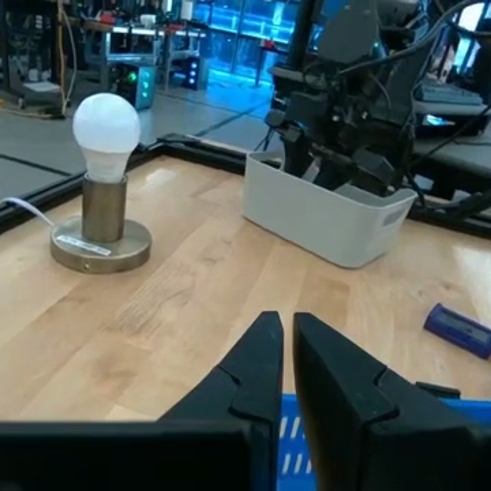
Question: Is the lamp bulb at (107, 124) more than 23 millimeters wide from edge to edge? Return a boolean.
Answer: True

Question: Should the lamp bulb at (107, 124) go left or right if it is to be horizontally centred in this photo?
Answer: right

